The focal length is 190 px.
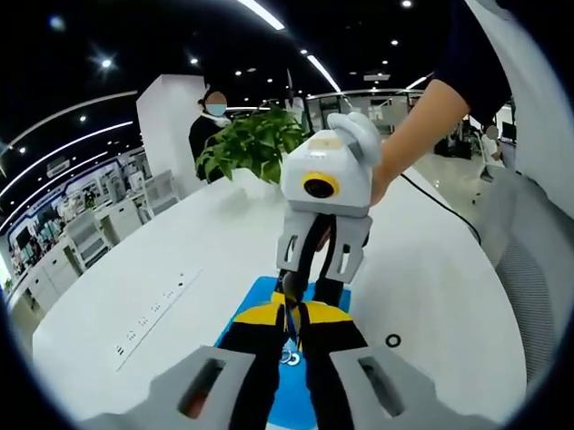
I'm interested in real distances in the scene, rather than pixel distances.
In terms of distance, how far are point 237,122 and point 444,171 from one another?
4.28 metres

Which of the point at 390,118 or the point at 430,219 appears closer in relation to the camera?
the point at 430,219

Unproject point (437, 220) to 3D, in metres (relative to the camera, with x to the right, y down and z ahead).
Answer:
(0.343, 0.013, 0.340)

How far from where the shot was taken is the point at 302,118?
1794mm

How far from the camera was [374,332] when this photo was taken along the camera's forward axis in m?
0.18

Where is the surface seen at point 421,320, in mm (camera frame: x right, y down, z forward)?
(168, 133, 168)

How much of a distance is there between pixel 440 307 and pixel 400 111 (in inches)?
240.64

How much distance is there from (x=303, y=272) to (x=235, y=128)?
0.57 meters

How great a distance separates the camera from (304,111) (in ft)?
5.86

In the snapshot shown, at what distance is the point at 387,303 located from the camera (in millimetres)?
212

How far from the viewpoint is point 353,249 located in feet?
0.50

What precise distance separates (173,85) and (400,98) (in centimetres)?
574.3

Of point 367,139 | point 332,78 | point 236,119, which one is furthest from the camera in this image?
point 332,78

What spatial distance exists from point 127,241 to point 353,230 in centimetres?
85.8

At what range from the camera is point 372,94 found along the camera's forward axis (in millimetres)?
4413

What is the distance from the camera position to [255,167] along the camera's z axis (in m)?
0.57

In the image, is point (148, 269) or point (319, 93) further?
point (319, 93)

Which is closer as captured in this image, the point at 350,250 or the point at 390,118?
the point at 350,250

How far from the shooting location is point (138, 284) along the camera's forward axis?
0.34 metres

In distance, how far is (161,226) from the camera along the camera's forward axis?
0.66m

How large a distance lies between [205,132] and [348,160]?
1.36 meters

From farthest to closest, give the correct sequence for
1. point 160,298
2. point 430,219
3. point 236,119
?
point 236,119 > point 430,219 > point 160,298

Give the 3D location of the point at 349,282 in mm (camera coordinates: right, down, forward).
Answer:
(50, 54, 142)
